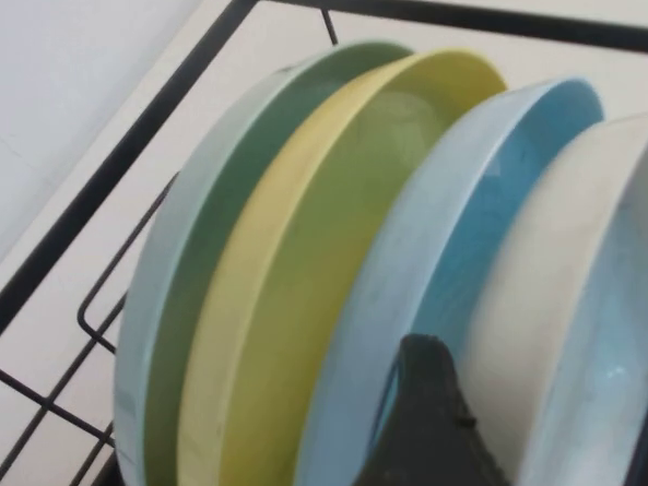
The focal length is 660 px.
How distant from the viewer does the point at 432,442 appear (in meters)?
0.08

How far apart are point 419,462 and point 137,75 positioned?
20.91 inches

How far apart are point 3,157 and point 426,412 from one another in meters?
0.46

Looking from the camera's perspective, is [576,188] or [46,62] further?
[46,62]

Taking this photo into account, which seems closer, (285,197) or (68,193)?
(285,197)

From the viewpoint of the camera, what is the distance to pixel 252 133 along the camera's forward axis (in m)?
0.16

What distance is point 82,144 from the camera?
0.52 metres

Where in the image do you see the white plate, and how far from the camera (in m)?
[592, 250], 0.117 m

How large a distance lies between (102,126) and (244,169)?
413 millimetres

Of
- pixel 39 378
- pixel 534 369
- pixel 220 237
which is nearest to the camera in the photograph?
pixel 534 369

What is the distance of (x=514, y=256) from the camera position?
0.419 feet

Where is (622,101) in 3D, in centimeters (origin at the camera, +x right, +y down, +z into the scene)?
(16.7, -8.0, 37.5)

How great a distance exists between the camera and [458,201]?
0.420ft

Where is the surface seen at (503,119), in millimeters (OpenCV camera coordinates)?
(38, -26, 142)

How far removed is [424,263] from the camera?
0.408ft

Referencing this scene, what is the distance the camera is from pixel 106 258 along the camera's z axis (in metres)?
0.46

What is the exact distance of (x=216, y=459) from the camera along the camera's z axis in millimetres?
136

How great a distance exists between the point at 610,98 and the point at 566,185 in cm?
28.0

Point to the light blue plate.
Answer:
(439, 250)
